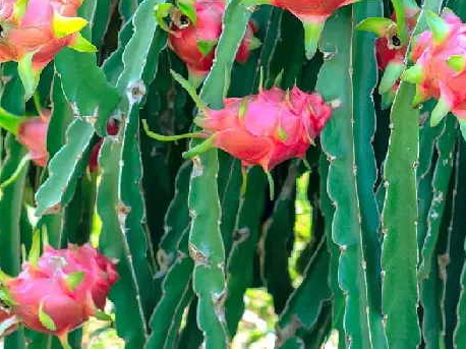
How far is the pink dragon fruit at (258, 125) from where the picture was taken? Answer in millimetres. Looks like 1271 millimetres.
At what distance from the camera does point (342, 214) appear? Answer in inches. About 50.6 inches.
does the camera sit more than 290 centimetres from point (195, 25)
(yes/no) No
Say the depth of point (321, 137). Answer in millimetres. I'd say 1302 millimetres.
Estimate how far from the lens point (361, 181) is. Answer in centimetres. Approximately 131.0 centimetres.
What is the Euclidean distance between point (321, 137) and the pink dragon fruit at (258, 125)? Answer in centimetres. approx 7.2 centimetres
